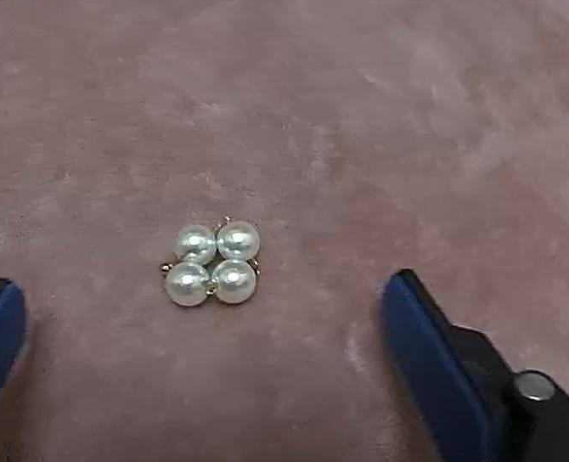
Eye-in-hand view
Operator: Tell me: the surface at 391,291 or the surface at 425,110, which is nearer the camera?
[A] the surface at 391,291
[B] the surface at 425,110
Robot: A
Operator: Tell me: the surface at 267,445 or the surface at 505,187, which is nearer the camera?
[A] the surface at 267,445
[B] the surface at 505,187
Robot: A
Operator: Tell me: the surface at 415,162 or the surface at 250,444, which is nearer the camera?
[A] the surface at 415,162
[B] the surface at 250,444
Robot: B
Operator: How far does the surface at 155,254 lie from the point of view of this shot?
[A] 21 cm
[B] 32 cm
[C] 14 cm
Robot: C
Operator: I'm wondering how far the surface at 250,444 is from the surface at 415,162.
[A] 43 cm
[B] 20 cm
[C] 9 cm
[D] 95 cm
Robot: C
